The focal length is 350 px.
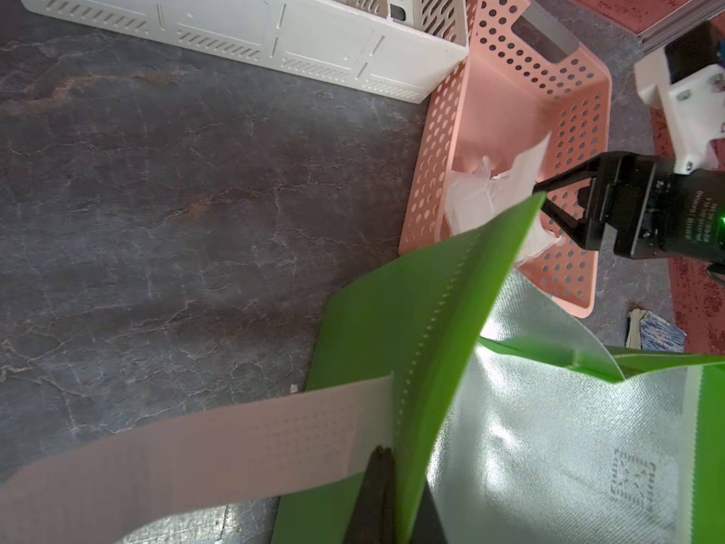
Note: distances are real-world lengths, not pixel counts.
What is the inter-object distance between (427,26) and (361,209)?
7.95 inches

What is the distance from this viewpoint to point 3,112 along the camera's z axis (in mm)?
258

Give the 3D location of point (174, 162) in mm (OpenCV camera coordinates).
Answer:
(-147, -82, 294)

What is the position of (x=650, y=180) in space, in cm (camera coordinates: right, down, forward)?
(19.1, -5.7, 21.6)

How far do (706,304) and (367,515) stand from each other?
788 mm

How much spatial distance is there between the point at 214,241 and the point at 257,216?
40 mm

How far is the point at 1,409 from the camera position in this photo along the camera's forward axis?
0.245 meters

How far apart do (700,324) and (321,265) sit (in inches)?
27.38

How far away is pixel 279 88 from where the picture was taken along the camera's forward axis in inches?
13.05

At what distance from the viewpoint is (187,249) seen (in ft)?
0.958

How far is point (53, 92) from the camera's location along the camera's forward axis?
0.882 feet

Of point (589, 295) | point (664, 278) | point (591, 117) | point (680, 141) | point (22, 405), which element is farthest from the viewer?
point (664, 278)

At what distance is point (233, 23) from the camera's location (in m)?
0.277

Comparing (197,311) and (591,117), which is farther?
(591,117)

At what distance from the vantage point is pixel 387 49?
304 mm

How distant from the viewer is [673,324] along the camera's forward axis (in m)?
0.556

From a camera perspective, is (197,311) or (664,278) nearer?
(197,311)
